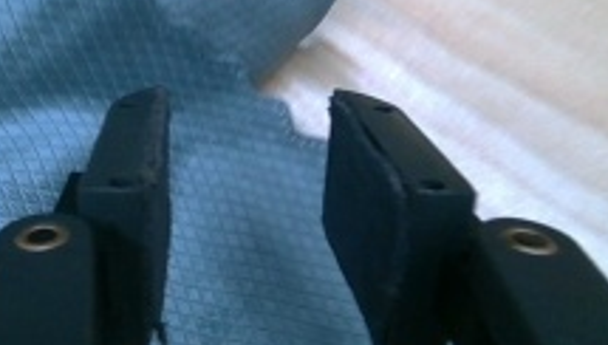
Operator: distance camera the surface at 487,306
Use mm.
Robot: Somewhere near 68 mm.
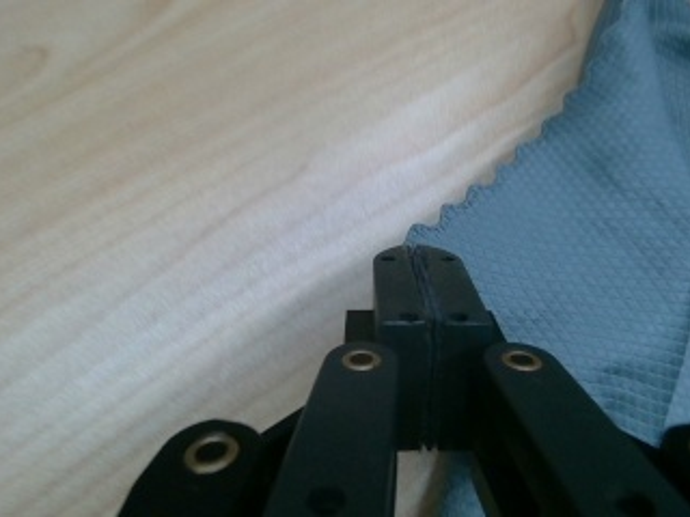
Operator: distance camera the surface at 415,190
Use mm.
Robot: Somewhere near 157 mm.
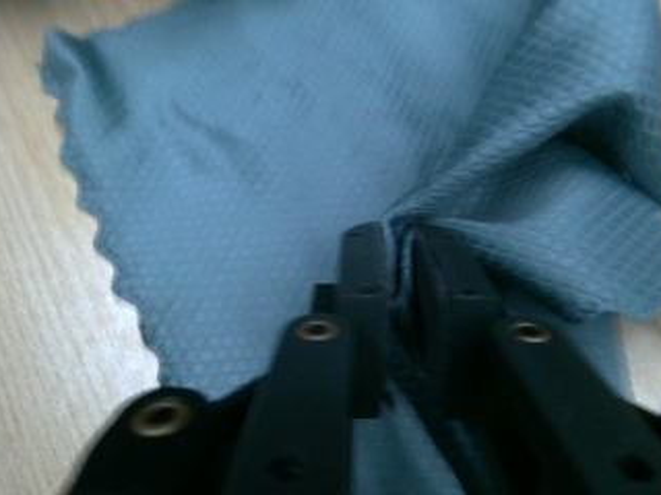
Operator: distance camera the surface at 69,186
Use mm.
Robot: Somewhere near 131 mm.
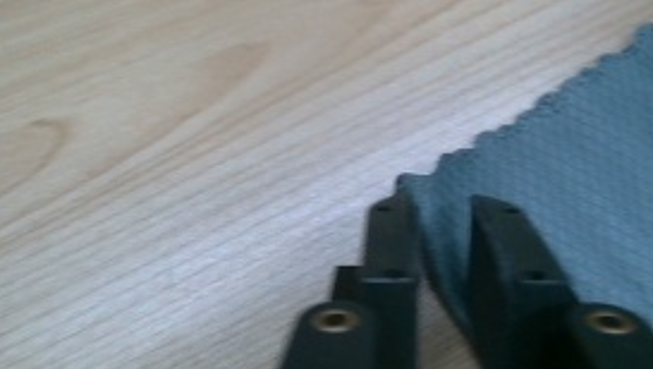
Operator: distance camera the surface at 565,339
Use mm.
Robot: Somewhere near 63 mm.
